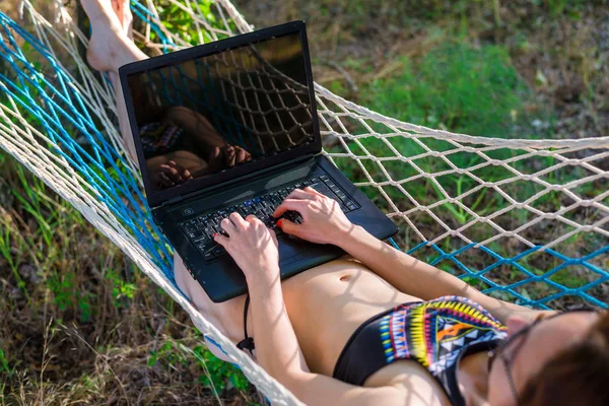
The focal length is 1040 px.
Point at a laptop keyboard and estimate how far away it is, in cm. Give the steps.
Location: (261, 211)
Endpoints: (188, 235), (340, 189)
Size in the image = √((340 - 188)² + (235 - 189)²) = 159 px
Physical size ≈ 27.9 cm
Distance = focal length × physical size / size in the image = 1040 × 27.9 / 159 = 182.5 cm
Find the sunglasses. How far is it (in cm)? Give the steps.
Location: (519, 345)
Endpoints: (489, 373), (589, 308)
Size in the image = √((589 - 489)² + (373 - 308)²) = 119 px
Physical size ≈ 16.1 cm
Distance = focal length × physical size / size in the image = 1040 × 16.1 / 119 = 140.7 cm
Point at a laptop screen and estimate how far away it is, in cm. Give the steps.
Location: (221, 110)
Endpoints: (140, 140), (305, 79)
Size in the image = √((305 - 140)² + (140 - 79)²) = 176 px
Physical size ≈ 31.5 cm
Distance = focal length × physical size / size in the image = 1040 × 31.5 / 176 = 186.1 cm
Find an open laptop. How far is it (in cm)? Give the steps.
Location: (234, 147)
Endpoints: (194, 48), (285, 277)
Size in the image = √((285 - 194)² + (277 - 48)²) = 246 px
Physical size ≈ 44.1 cm
Distance = focal length × physical size / size in the image = 1040 × 44.1 / 246 = 186.4 cm
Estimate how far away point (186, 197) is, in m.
1.866
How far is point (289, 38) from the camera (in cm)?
186.7
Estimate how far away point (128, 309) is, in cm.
220.8
